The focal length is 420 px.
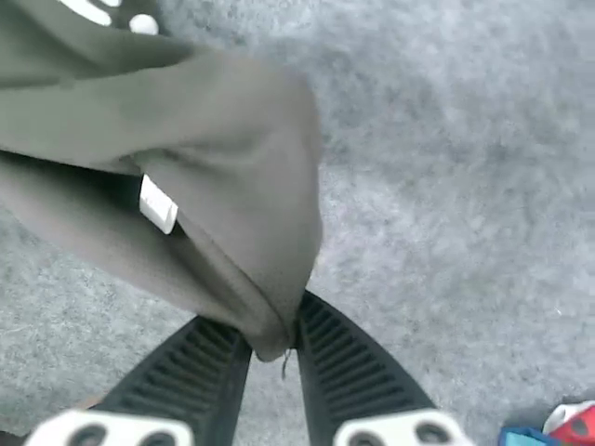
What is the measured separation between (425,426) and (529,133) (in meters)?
0.17

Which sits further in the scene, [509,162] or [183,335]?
[509,162]

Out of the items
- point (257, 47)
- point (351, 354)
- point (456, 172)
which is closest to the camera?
point (351, 354)

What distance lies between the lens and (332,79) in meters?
0.19

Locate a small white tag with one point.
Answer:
(159,205)

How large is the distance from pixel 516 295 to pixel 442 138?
0.10 meters

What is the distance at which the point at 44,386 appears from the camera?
0.825 feet

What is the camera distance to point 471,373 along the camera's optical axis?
0.26 meters

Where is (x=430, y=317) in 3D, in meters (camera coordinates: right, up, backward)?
(0.072, -0.054, -0.242)

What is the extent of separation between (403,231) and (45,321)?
0.20 meters

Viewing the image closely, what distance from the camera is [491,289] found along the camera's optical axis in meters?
0.24

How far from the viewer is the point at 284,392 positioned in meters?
0.26

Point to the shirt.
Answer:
(187,158)

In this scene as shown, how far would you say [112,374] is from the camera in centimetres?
25.1

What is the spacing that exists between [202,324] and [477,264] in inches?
6.72

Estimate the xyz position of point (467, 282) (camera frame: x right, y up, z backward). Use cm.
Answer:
(8.9, -3.3, -23.4)

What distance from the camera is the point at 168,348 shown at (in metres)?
0.10

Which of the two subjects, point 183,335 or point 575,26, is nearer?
point 183,335

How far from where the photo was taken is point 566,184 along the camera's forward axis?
0.703 ft
